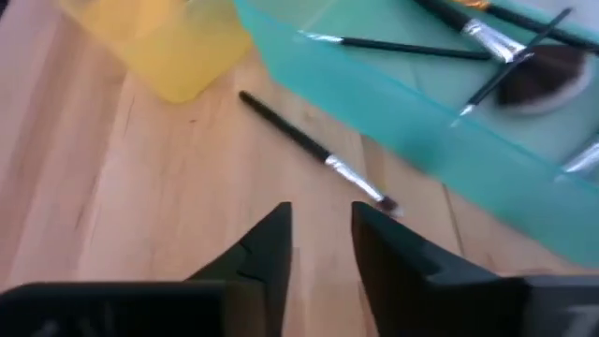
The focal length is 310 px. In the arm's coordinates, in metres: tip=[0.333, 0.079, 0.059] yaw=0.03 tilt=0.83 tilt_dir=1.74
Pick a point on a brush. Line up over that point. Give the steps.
Brush: pixel (309, 144)
Where the gripper would land: (336, 254)
Gap right in the image ~ -0.014 m
Gap up in the image ~ 0.067 m
Image right, in the arm's axes = (cos(yaw), sin(yaw)) = (cos(0.03), sin(0.03)) = (1.000, 0.030)
Image up, in the arm's axes = (-sin(yaw), cos(yaw)) = (-0.030, 1.000)
Move = gap right * image right + gap up * image up = -0.014 * (1.000, 0.030) + 0.067 * (-0.030, 1.000) = (-0.016, 0.067) m
Target = tip + move = (0.333, 0.079) + (-0.016, 0.067) = (0.317, 0.146) m
Distance to move = sqrt((-0.016)**2 + 0.067**2) = 0.069 m
Already lined up (within 0.02 m)? 0.069 >= 0.02, so no
